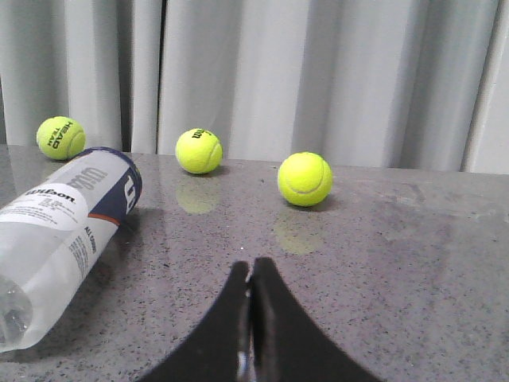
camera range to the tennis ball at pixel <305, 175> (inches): 18.2
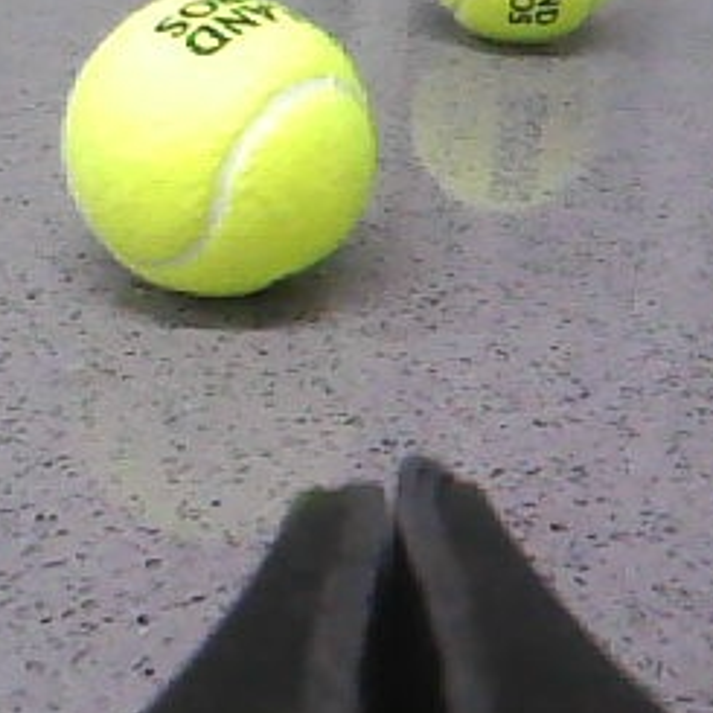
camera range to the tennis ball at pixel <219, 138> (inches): 11.3
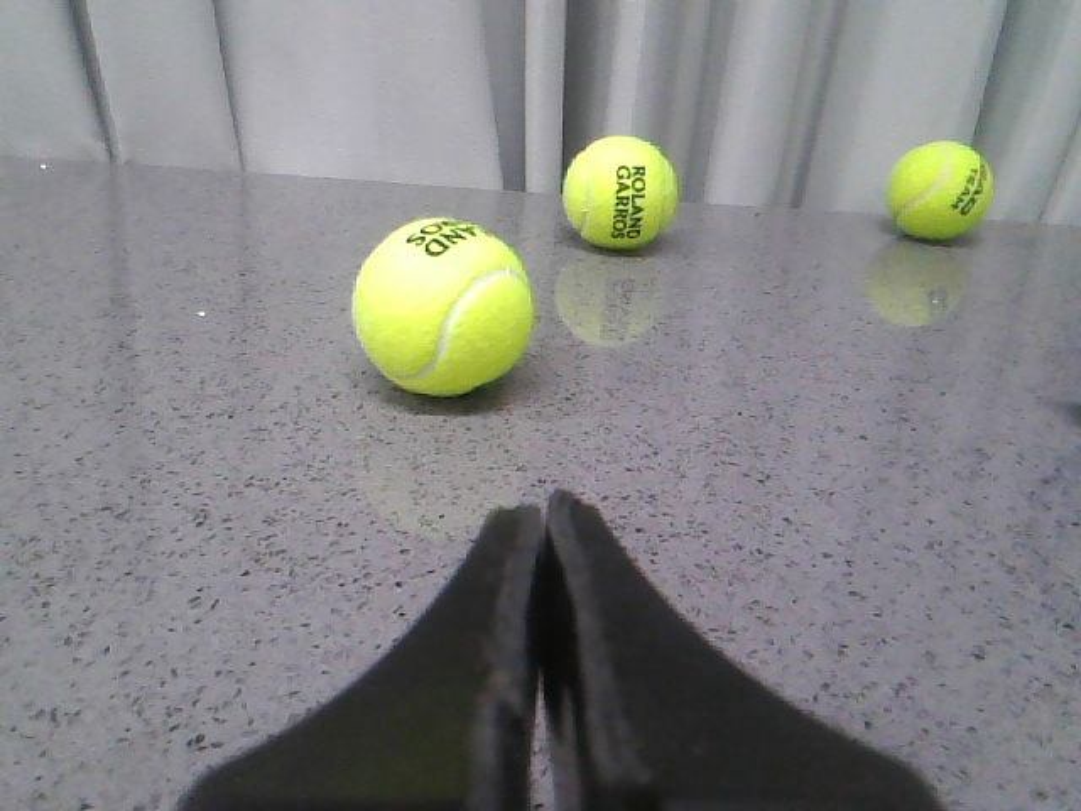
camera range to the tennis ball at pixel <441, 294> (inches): 11.3
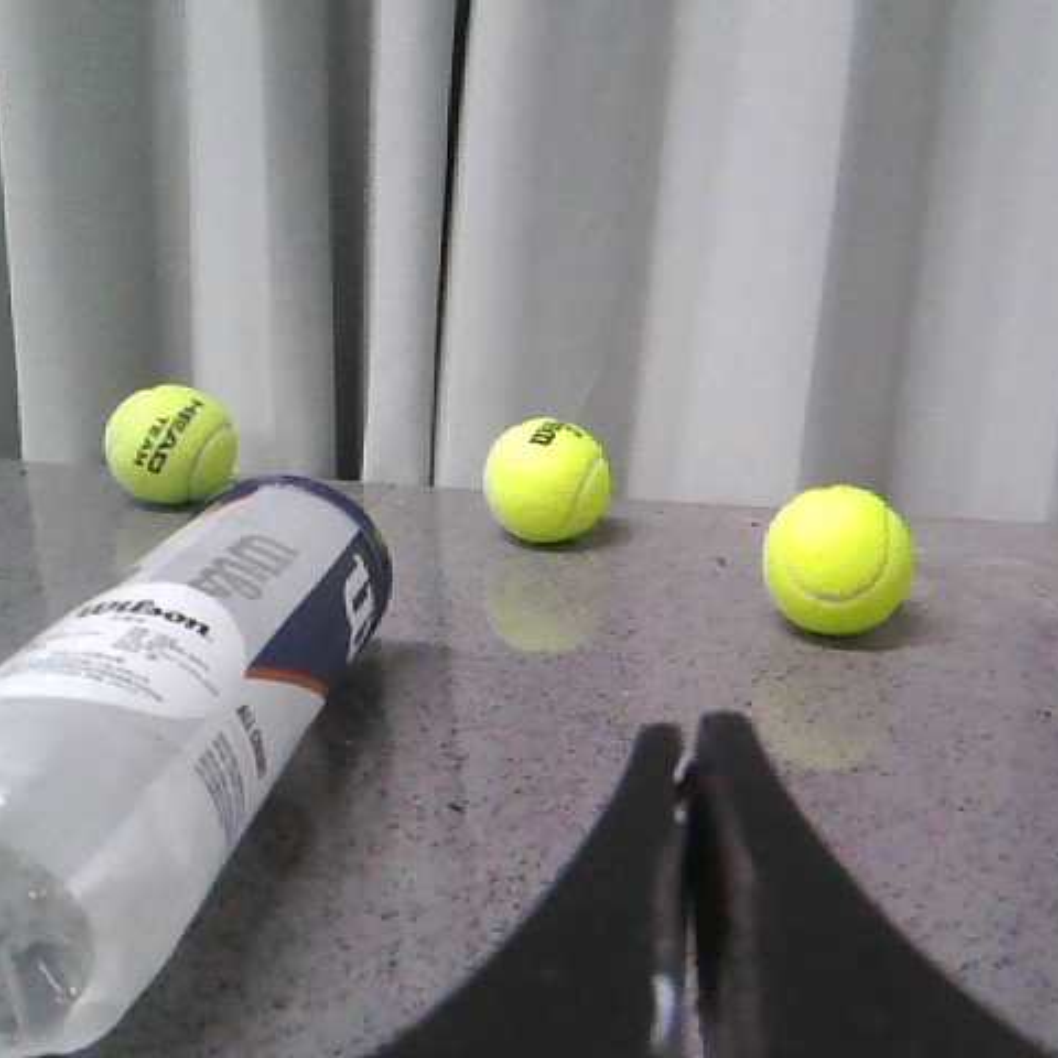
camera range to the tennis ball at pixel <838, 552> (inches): 18.4
